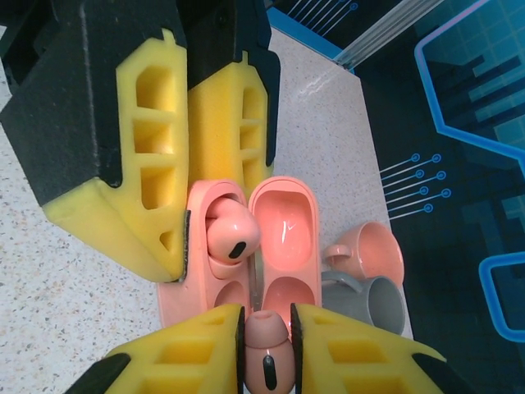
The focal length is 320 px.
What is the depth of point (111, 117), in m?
0.067
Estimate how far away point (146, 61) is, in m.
0.073
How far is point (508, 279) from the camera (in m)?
0.518
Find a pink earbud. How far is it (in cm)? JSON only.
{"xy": [234, 231], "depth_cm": 8.5}
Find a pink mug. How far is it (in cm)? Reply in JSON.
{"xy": [367, 252], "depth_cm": 54.2}
